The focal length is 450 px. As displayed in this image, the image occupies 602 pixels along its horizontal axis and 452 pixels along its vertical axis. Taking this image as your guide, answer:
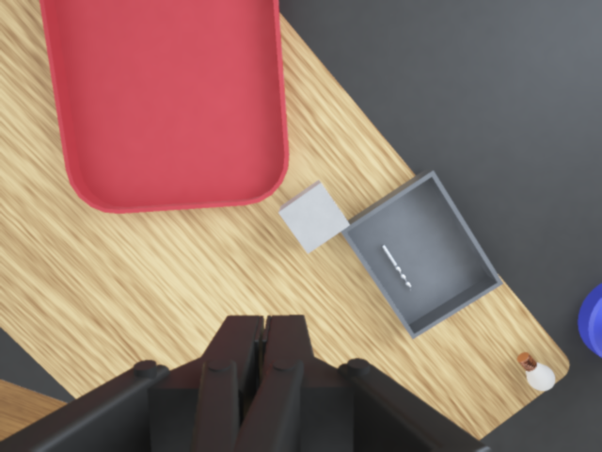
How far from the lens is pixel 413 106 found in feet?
1.411

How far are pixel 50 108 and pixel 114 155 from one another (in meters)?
0.074

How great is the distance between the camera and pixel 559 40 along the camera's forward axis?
420mm

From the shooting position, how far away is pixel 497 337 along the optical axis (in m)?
0.469

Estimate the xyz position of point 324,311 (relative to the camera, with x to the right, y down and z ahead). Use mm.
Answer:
(24, 88, 465)

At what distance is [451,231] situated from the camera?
0.447 m

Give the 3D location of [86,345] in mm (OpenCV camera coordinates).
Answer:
(-225, 125, 472)

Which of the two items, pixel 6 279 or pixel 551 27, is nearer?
pixel 551 27

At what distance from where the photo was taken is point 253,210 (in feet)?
1.468

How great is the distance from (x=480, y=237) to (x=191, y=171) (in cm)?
29.4

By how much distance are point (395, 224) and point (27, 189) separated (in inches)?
14.38

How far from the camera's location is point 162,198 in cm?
44.3

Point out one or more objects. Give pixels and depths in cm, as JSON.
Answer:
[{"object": "bulb", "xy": [536, 372], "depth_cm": 45.3}, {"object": "tray", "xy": [421, 253], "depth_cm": 45.1}, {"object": "cube", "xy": [313, 217], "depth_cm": 40.2}]

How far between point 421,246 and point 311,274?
0.373 feet

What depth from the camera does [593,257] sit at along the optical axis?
1.491 feet

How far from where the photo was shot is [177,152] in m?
0.435
